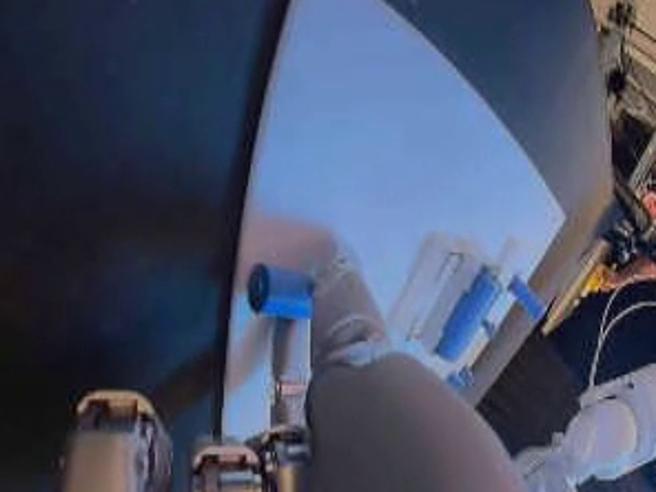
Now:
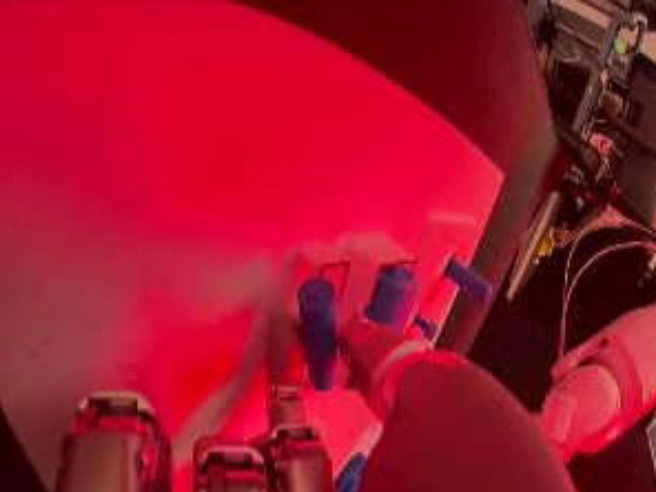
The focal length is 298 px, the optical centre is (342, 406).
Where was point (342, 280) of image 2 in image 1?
[455, 263]
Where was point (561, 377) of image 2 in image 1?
[587, 406]
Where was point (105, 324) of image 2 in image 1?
[321, 231]
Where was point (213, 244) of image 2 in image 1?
[393, 208]
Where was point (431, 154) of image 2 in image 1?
[519, 187]
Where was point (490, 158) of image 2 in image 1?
[557, 197]
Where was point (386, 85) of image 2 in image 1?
[505, 133]
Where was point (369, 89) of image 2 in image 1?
[495, 134]
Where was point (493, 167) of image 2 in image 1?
[557, 205]
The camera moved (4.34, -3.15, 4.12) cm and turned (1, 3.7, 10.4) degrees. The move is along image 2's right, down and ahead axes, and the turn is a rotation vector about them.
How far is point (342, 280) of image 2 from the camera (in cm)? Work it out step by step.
Match in image 1: (455, 263)
Lens distortion: too large to triangulate
Estimated depth ≈ 12.7 cm
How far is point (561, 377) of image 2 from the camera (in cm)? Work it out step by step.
Match in image 1: (587, 406)
Lens distortion: too large to triangulate
Estimated depth ≈ 33.6 cm
